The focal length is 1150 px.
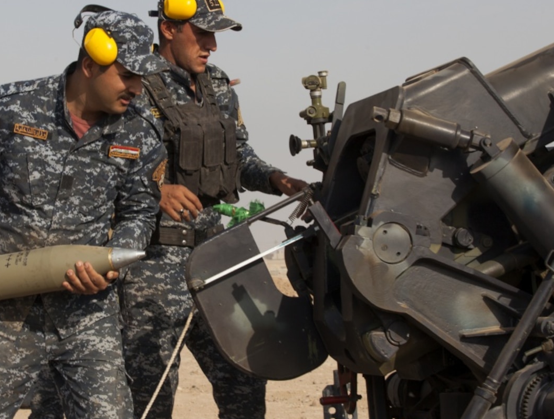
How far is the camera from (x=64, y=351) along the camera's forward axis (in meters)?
5.06

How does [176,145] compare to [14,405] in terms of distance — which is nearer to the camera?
[14,405]

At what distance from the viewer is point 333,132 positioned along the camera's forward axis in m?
5.48

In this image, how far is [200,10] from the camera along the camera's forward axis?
6.23 m

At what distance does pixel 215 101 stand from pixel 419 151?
6.47 ft

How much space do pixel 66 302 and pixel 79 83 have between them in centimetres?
101

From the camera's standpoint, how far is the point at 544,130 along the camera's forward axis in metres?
4.87

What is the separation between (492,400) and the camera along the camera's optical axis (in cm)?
440

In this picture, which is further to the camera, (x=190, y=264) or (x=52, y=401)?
(x=52, y=401)

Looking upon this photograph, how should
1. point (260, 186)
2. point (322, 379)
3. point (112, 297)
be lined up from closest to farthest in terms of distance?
point (112, 297), point (260, 186), point (322, 379)

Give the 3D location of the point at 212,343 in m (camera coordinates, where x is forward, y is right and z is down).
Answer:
(6.07, -0.34, 0.71)

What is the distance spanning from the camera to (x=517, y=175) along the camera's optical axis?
180 inches

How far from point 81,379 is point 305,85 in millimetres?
1826

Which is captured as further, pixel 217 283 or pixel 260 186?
pixel 260 186

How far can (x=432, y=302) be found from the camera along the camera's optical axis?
4596 millimetres

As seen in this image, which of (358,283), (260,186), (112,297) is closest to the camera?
(358,283)

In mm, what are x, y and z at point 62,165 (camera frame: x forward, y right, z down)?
(5114, -959, -199)

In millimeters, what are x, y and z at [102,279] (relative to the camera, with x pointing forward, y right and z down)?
(4947, -754, 303)

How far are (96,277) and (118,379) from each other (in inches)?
19.1

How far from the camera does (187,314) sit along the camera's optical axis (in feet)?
19.9

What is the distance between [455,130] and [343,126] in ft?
2.50

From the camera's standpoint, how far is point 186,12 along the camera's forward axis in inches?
244

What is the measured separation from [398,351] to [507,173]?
33.5 inches
